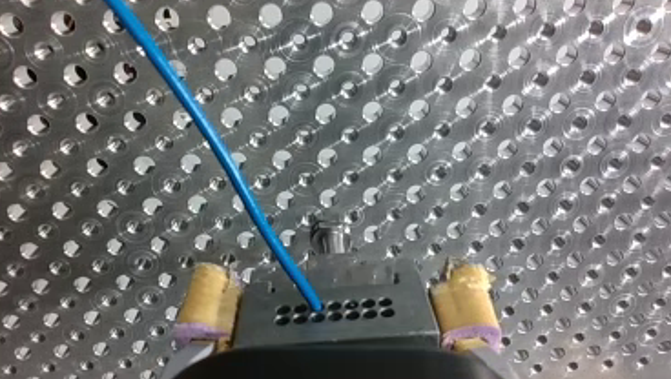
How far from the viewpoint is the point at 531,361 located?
0.299 metres

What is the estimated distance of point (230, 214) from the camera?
0.251 metres

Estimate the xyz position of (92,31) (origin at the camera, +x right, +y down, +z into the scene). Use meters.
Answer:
(-0.094, -0.061, 0.215)

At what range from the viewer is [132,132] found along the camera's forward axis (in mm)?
233

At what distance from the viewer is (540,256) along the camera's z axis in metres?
0.270

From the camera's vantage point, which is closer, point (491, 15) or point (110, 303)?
point (491, 15)

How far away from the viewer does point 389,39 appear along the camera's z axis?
222mm

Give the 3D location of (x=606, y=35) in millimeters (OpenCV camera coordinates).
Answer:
(110, -62, 226)

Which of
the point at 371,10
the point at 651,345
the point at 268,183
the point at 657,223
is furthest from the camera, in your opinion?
the point at 651,345

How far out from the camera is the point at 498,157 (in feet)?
0.809

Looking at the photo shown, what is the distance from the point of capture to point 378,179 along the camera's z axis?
248 millimetres

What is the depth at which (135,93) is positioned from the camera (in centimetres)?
22.6

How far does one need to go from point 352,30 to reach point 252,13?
40 mm

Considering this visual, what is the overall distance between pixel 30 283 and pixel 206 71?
137 millimetres

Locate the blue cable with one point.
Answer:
(221, 153)

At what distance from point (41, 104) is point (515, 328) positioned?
24.9 cm

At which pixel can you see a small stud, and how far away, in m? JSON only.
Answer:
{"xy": [330, 237], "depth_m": 0.249}

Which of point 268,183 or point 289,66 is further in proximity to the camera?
point 268,183

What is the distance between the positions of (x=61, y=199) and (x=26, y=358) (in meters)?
0.097
